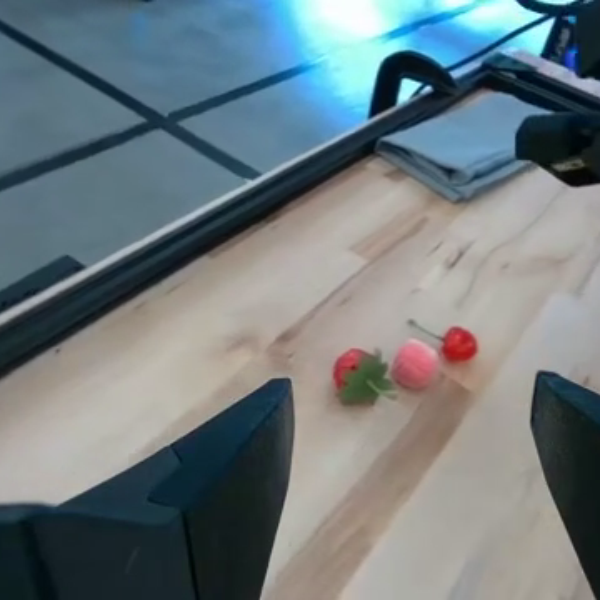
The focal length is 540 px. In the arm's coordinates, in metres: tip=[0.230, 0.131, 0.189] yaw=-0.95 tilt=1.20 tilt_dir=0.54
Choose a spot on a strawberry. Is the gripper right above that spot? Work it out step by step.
Strawberry: pixel (359, 374)
Spot straight below the gripper: below the picture
Error right in the picture ~ 0.018 m
Error up in the picture ~ 0.147 m
Picture right, in the arm's axes = (cos(yaw), sin(yaw)) = (cos(-0.95), sin(-0.95)) = (0.582, -0.813)
Picture up, in the arm's axes = (-sin(yaw), cos(yaw)) = (0.813, 0.582)
Move = error right * picture right + error up * picture up = 0.018 * (0.582, -0.813) + 0.147 * (0.813, 0.582) = (0.130, 0.071) m
Target = tip + move = (0.230, 0.131) + (0.130, 0.071) = (0.360, 0.202) m
Distance to move = sqrt(0.130**2 + 0.071**2) = 0.148 m
Lined up (within 0.02 m)? 0.148 >= 0.02, so no
